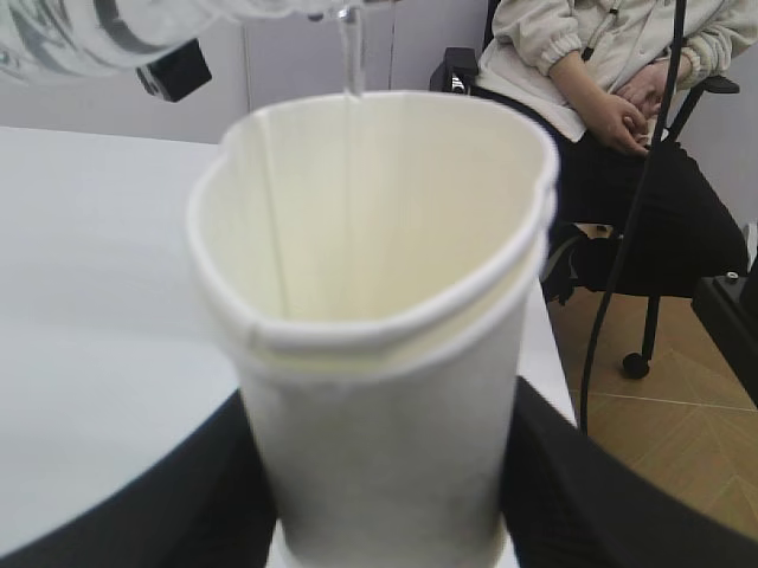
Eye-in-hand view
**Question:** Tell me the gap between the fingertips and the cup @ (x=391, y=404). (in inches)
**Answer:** Around 1.9 inches to the cup @ (x=391, y=404).

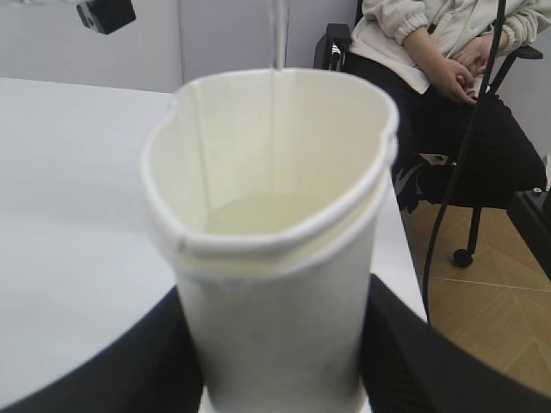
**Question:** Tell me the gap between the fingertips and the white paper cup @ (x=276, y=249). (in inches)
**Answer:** Around 2.1 inches to the white paper cup @ (x=276, y=249).

